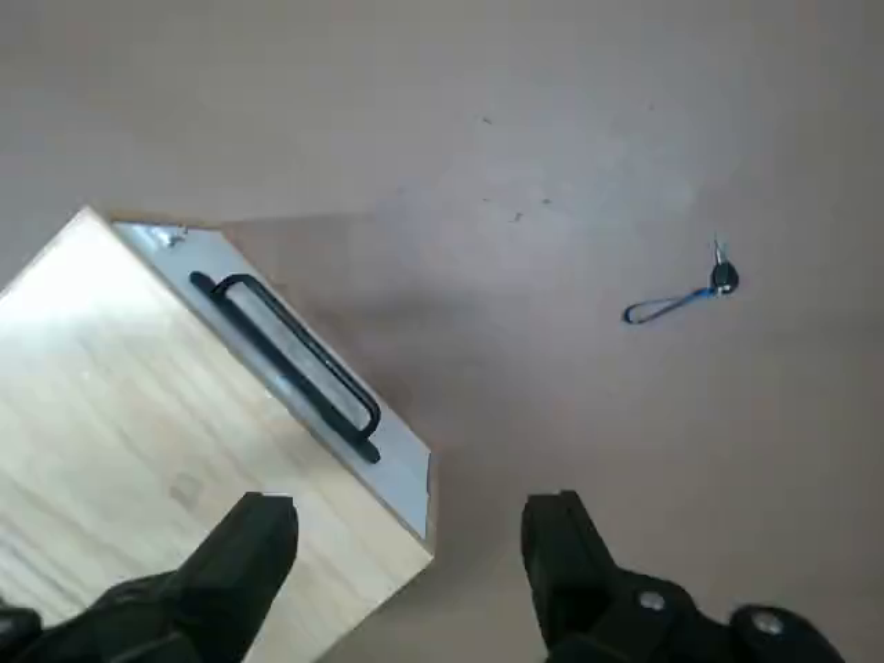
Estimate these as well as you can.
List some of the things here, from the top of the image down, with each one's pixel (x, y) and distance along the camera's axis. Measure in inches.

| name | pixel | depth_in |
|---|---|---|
| key with blue lanyard | [724, 276] | 22.4 |
| wooden box | [152, 379] | 14.5 |

